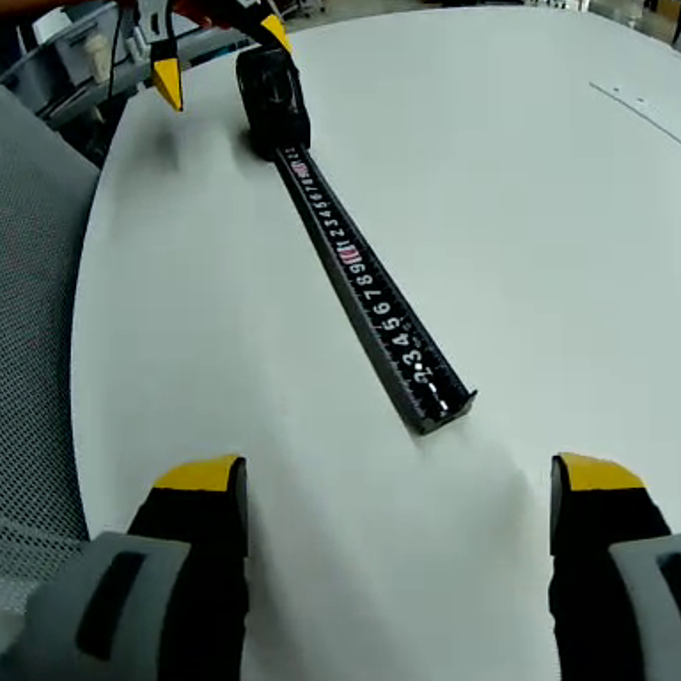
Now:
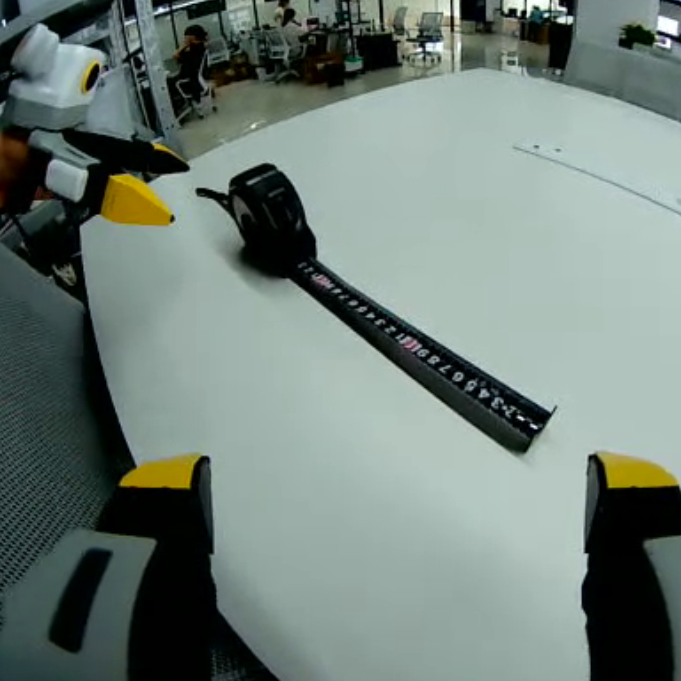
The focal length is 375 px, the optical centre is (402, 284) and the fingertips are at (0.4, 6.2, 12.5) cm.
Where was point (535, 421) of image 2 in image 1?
[447, 398]
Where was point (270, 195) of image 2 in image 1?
[266, 74]
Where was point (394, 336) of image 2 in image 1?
[337, 240]
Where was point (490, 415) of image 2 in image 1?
[393, 373]
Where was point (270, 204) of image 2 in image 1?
[262, 82]
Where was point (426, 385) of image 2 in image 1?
[347, 310]
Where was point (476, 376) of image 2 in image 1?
[402, 315]
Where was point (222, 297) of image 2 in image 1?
[209, 171]
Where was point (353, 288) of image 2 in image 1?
[326, 182]
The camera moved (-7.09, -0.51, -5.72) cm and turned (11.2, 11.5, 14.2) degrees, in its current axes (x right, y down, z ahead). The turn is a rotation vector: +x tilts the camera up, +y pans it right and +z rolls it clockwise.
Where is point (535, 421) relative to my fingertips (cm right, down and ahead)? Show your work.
Match in image 1: (447, 398)
Lens distortion: too large to triangulate
Depth ≈ 19.4 cm
Right of the camera ≈ 7.6 cm
Down from the camera ≈ 7.8 cm
Offset = (right, down, depth) - fingertips = (7.6, 7.8, 19.4) - (0.4, 6.2, 12.5) = (7.2, 1.6, 6.9) cm
If I closed now, would that point be between the fingertips? no
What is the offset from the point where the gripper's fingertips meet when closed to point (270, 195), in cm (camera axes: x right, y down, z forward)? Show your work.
Match in image 1: (266, 74)
Lens distortion: too large to triangulate
Depth ≈ 28.8 cm
Right of the camera ≈ -10.8 cm
Down from the camera ≈ -7.3 cm
Offset = (right, down, depth) - fingertips = (-10.8, -7.3, 28.8) - (0.4, 6.2, 12.5) = (-11.2, -13.5, 16.3) cm
If I closed now, would that point be between the fingertips? no
